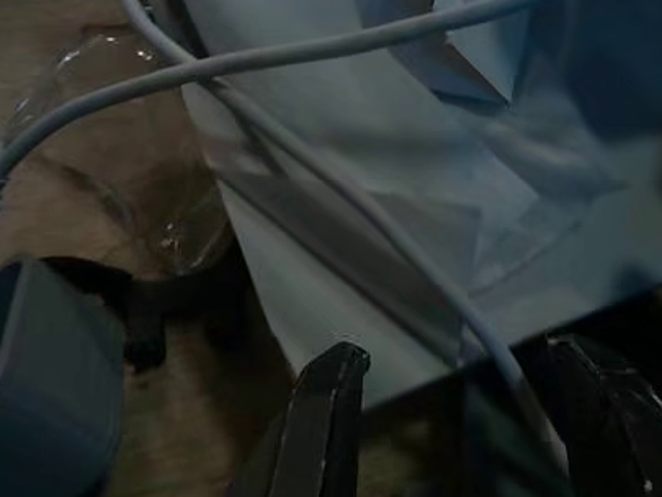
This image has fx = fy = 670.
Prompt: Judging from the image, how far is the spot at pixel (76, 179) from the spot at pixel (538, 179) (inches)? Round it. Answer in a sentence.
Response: The estimated distance from the spot at pixel (538, 179) to the spot at pixel (76, 179) is 6 in.

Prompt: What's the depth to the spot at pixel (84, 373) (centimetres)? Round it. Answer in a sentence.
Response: Seen from the camera, the spot at pixel (84, 373) lies at a depth of 16 cm.

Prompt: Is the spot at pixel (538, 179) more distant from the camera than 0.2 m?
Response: No.

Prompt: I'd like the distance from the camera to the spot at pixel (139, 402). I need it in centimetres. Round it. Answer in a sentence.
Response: The z-distance from the camera to the spot at pixel (139, 402) is 17 cm.

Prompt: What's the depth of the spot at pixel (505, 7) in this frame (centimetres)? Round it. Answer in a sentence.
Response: In camera coordinates, the spot at pixel (505, 7) has a depth of 11 cm.

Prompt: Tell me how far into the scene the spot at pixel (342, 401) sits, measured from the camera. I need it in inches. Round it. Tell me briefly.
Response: The spot at pixel (342, 401) sits 3 in from the camera.

